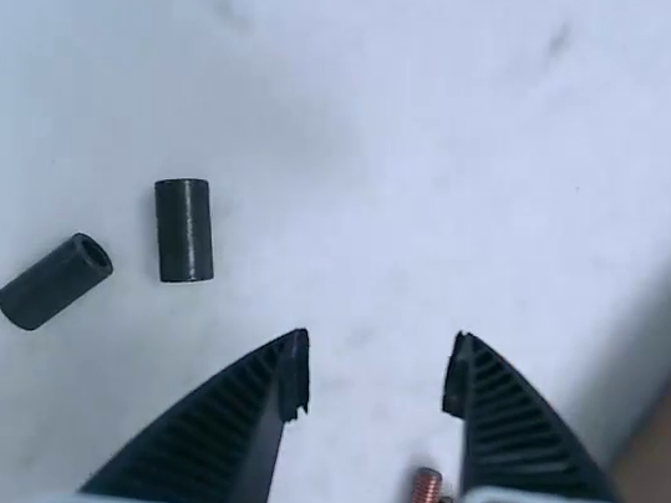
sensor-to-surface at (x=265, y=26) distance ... 20.2 centimeters
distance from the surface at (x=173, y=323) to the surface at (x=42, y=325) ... 4.6 centimeters
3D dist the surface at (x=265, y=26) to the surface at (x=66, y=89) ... 7.3 centimeters
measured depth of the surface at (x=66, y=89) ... 19.9 centimeters
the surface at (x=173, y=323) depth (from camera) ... 19.9 centimeters
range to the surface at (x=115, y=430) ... 20.0 centimeters
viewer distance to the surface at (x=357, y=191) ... 20.2 centimeters
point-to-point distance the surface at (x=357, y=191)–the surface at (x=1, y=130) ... 12.6 centimeters
